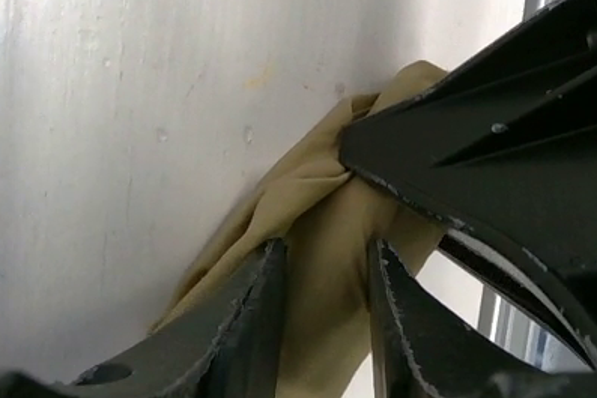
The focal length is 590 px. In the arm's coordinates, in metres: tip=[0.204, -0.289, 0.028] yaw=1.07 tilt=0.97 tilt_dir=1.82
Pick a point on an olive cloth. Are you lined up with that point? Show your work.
Olive cloth: pixel (309, 203)
Where the gripper would land if lowered vertically: (327, 244)
Gap right in the image ≈ 0.000 m
Gap up in the image ≈ 0.009 m
Image right, in the arm's axes = (cos(yaw), sin(yaw)) = (cos(1.07), sin(1.07)) = (0.480, 0.877)
Image up, in the arm's axes = (-sin(yaw), cos(yaw)) = (-0.877, 0.480)
Move = gap right × image right + gap up × image up = 0.000 × (0.480, 0.877) + 0.009 × (-0.877, 0.480) = (-0.008, 0.004) m
Goal = tip + move = (0.204, -0.289) + (-0.008, 0.004) = (0.196, -0.285) m
Distance to move = √((-0.008)² + 0.004²) = 0.009 m
Lined up (within 0.02 m)? 0.009 < 0.02, so yes
